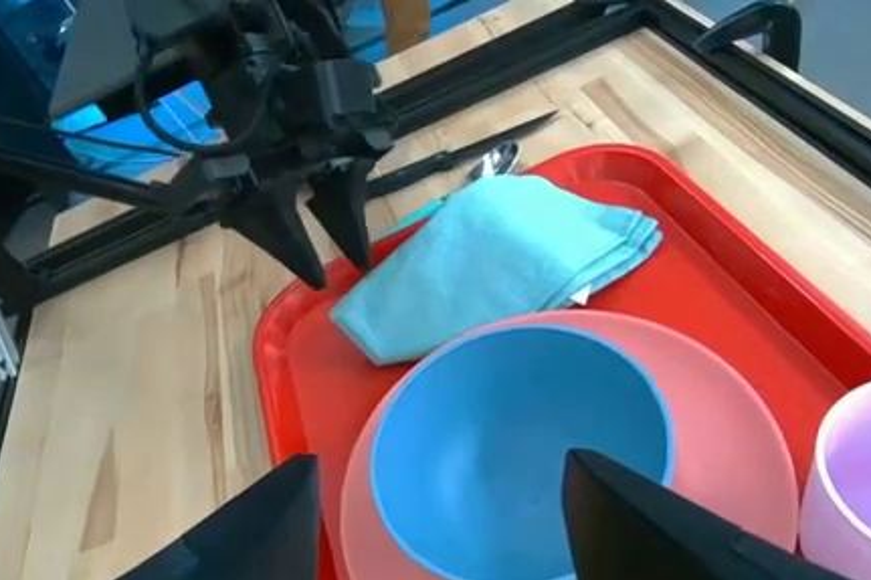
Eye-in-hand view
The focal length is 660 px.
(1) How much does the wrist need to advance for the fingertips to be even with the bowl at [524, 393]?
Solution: 10.2in
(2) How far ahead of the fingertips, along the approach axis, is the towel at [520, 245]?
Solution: 14.7in
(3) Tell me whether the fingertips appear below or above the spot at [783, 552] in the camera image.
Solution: above
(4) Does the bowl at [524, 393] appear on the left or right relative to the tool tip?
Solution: right
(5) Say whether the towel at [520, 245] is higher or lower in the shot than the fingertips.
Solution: higher
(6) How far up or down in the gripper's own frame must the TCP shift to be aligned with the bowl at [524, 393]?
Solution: 3.7in down
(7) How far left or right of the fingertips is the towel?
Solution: 3.6in to the right
